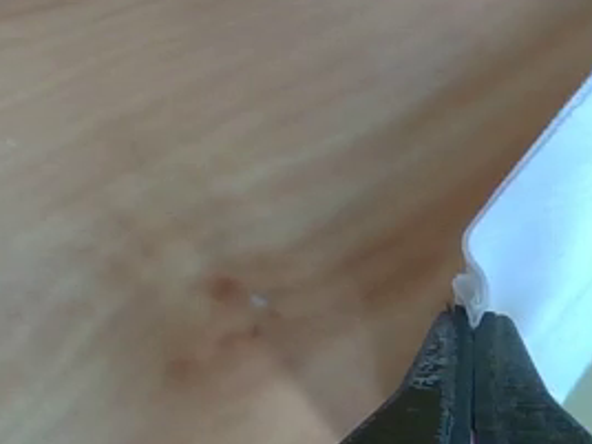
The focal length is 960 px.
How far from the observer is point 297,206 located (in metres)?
0.21

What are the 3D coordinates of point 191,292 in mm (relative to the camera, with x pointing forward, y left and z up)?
(207, 21, -15)

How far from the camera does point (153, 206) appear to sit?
0.20 metres

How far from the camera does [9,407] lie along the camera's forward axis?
20.5 cm

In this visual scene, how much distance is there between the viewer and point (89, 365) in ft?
0.68

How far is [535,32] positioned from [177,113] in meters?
0.08

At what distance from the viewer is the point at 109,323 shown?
0.20 metres

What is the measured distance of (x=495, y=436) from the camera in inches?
3.68

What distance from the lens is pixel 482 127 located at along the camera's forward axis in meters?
0.21

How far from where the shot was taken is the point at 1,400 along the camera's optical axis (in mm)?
204

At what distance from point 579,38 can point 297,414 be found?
0.345ft

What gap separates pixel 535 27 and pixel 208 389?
4.20 inches

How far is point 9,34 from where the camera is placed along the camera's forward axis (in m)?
0.20

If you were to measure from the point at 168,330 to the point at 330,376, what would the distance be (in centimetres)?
3.6

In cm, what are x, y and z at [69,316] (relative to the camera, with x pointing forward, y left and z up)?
(20.4, 4.4, -1.9)

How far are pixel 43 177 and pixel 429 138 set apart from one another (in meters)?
0.08

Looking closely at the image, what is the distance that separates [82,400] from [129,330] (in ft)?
0.06

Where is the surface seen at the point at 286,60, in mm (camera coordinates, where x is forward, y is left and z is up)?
(203, 1, 34)
